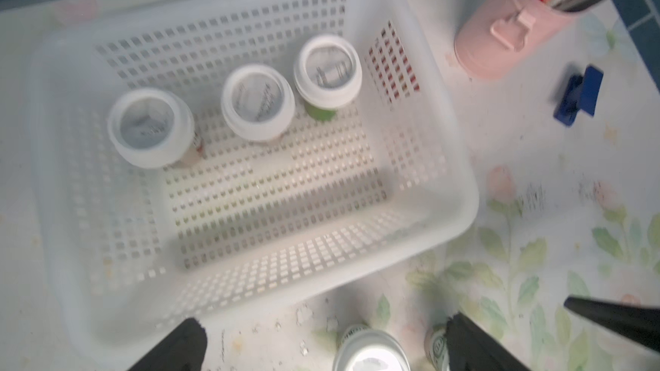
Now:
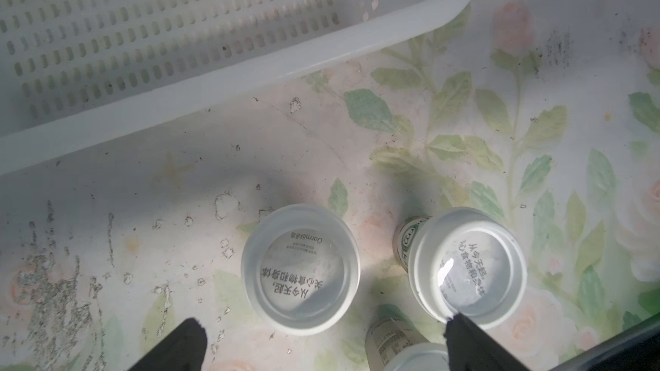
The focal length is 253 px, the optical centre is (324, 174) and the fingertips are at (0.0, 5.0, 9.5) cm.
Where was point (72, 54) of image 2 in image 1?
[212, 210]
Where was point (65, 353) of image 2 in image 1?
out of view
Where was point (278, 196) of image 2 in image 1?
[340, 307]
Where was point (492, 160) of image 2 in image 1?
[494, 280]
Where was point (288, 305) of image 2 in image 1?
out of view
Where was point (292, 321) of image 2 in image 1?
out of view
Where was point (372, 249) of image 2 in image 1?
[409, 350]
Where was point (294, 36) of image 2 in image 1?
[353, 195]
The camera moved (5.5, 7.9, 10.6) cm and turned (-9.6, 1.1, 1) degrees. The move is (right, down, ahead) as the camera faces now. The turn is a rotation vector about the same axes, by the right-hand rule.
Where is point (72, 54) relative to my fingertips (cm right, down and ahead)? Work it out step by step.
Same point in image 1: (212, 210)
Lens distortion: small
Corrected for the turn = (212, 210) rotated by (9.6, -1.1, -1) degrees = (208, 169)
Parallax in x = 208 - 72 = 136 px
Pixels from centre = 208 - 324 = -116 px
Depth = (focal length * move right - pixels from centre * move ahead) / parallax = (253 * 5.5 - (-116) * 10.6) / 136 = (1391.5 - (-1229.6)) / 136 = 2621.1 / 136 = 19.3 cm
Right of the camera: about -19.2 cm
Down from the camera: about -8.7 cm
Offset = (right, down, depth) - fingertips = (-19.2, -8.7, 19.3) - (0.0, 5.0, 9.5) = (-19.2, -13.7, 9.8) cm
Would closing now pinch that exact spot? no
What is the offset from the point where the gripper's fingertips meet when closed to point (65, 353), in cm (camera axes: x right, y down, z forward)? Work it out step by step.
Same point in image 1: out of view, so can't triangulate
Depth: about 19.7 cm
Right of the camera: about -20.4 cm
Down from the camera: about 13.0 cm
Offset = (right, down, depth) - fingertips = (-20.4, 13.0, 19.7) - (0.0, 5.0, 9.5) = (-20.4, 8.0, 10.2) cm
Would closing now pinch that exact spot? no
